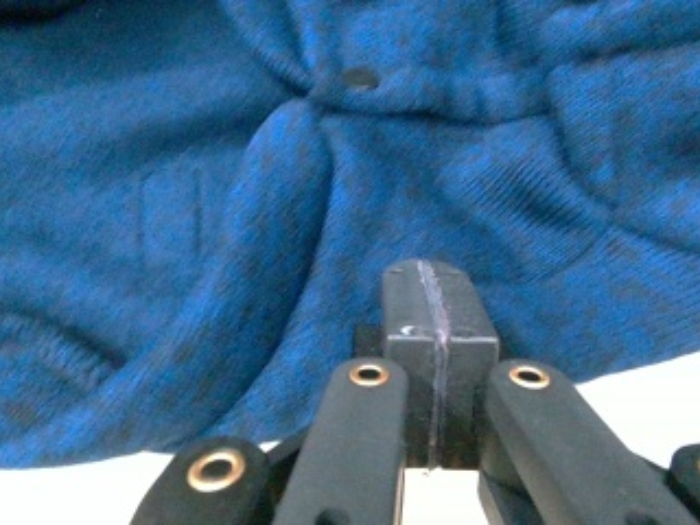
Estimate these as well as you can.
- I'm wondering how far the dark button located at (357, 75) is from pixel (143, 143).
a: 3.7 centimetres
b: 6.5 centimetres
- b
- What's the distance to the dark button located at (357, 75) from the camera position?
a: 6.7 centimetres
b: 14.3 centimetres
- b
- Camera-to-pixel (283, 38) range?
a: 34.8 centimetres
b: 22.7 centimetres
c: 14.8 centimetres
d: 53.4 centimetres
- c
- In this picture, how far from the camera is pixel (182, 215)?
a: 7.7 centimetres
b: 12.6 centimetres
- b
- Which object has the greater depth, pixel (462, 200) or pixel (243, 412)?
a: pixel (462, 200)
b: pixel (243, 412)
- a
- What's the distance between pixel (462, 200) and pixel (243, 412)?
a: 13.2 centimetres
b: 7.3 centimetres
- b
